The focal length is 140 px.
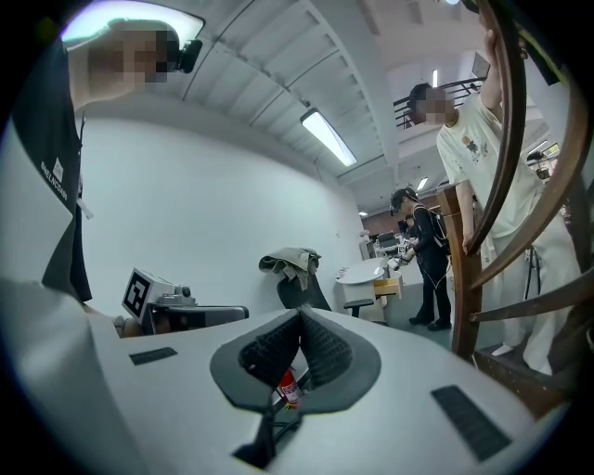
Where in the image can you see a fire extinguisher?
(288,390)

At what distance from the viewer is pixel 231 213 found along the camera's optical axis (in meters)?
0.939

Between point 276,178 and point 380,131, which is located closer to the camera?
point 276,178

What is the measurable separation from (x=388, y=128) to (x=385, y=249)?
485.7 cm

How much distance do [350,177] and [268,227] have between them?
9.006 ft

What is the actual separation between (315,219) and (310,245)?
414 mm

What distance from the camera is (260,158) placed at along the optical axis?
1.303 metres

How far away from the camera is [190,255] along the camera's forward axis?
0.672 meters

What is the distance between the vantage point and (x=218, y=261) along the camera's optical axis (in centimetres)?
79.5

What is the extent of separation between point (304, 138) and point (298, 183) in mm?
720

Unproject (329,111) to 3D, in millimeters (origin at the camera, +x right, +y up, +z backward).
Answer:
(358, 1569, -1338)

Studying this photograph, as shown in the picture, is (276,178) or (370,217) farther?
(370,217)

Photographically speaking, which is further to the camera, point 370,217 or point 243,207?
point 370,217

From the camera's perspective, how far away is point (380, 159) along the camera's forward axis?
2541mm

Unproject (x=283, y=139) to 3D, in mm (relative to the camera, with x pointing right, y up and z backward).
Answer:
(-235, 1388, -1685)

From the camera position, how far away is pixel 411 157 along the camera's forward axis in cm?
218.7

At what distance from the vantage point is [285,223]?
4.474 ft

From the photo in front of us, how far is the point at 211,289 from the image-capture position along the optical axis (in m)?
0.713
